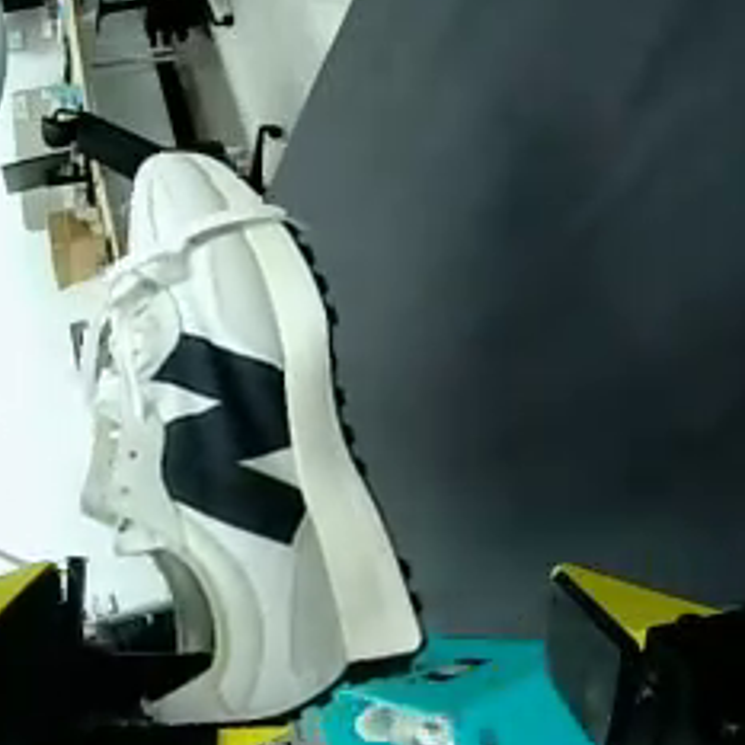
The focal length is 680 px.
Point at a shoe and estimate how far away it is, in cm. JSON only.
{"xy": [225, 474], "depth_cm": 27.7}
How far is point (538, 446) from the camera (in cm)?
54.6
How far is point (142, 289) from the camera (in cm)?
31.7
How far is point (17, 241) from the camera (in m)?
3.55
